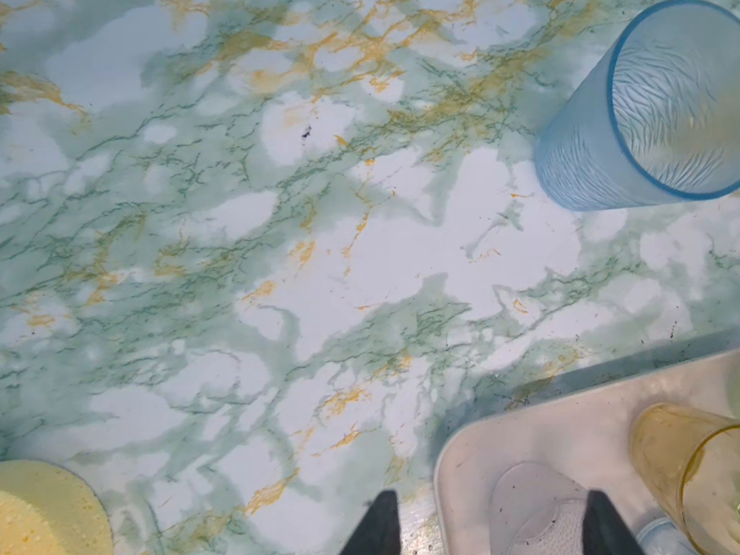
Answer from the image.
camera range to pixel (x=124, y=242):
332mm
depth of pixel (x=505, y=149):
317mm
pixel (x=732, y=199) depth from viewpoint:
307mm
